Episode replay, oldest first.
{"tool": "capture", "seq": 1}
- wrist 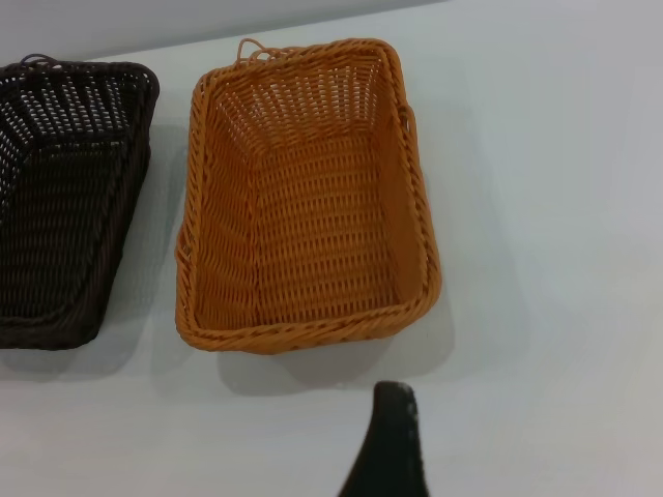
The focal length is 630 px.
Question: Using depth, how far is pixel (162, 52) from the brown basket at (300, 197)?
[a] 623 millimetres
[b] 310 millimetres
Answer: b

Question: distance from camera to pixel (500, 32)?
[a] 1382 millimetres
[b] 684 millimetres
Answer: b

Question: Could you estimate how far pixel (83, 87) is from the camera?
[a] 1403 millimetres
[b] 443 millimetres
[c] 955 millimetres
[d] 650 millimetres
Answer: d

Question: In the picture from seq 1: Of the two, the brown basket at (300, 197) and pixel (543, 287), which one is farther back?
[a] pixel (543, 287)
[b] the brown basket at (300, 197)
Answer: b

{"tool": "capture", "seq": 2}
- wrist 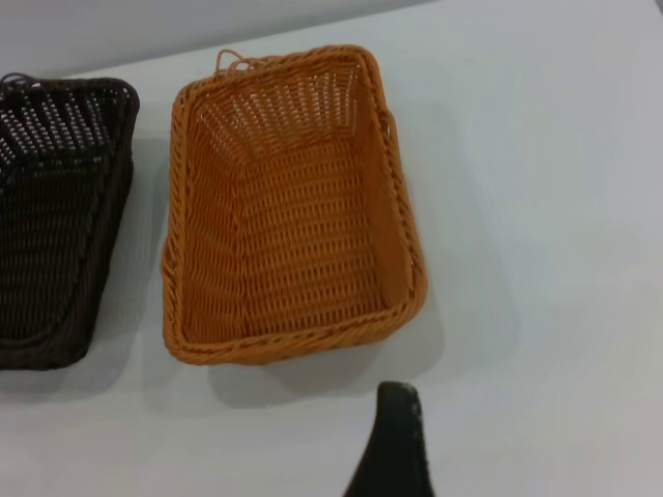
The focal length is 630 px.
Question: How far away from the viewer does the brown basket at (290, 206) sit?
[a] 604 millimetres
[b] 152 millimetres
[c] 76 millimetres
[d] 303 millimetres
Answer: a

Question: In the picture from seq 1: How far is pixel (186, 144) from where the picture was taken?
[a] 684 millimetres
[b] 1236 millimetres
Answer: a

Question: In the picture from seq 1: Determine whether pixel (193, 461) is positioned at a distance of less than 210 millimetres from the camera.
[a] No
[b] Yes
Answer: a

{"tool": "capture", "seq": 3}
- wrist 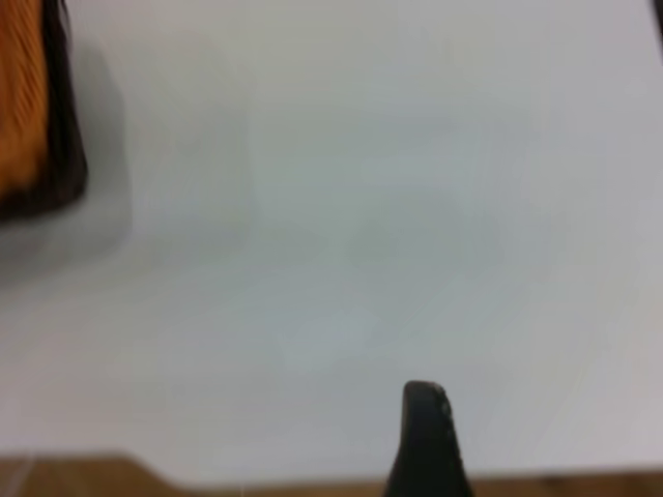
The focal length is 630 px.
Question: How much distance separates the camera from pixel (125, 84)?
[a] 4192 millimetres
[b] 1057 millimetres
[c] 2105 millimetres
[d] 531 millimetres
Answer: d

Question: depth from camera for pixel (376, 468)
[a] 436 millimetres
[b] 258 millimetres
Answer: a

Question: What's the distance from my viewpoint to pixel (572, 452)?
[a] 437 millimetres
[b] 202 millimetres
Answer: a

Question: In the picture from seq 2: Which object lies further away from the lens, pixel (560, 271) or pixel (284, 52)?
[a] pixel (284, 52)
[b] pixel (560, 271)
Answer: a

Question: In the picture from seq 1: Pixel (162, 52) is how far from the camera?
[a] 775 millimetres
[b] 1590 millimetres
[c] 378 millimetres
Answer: a

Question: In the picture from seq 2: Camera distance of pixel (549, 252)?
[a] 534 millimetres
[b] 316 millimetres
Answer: a

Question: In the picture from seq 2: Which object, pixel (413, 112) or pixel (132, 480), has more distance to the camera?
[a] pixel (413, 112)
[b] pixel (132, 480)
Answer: a

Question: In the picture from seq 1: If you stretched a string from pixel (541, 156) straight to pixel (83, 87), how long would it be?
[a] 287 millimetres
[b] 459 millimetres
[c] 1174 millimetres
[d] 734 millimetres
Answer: b

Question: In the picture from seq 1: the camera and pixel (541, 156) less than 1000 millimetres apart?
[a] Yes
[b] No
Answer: a

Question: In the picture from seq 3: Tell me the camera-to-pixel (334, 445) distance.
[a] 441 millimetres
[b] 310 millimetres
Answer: a

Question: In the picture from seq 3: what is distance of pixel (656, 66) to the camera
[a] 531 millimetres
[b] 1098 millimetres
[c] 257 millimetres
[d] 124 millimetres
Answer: a

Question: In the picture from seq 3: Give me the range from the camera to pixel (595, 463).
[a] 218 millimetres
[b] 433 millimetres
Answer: b

